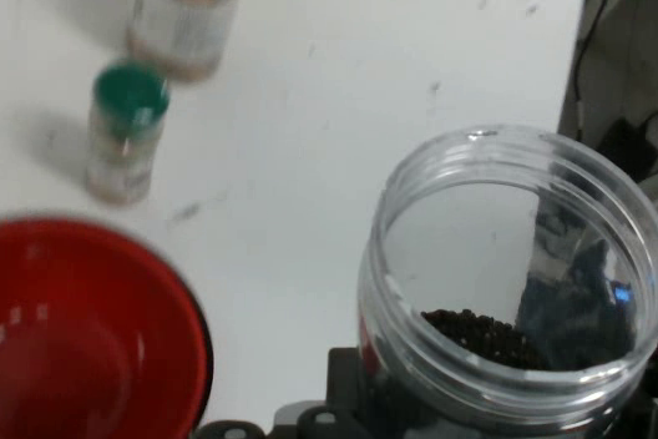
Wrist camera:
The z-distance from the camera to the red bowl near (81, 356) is 41.8 cm.
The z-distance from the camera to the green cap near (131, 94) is 37.4 cm.
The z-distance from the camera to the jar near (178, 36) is 44.6 cm.
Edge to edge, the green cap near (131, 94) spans 3.6 cm.
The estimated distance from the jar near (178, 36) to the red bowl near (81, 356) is 19.4 cm.
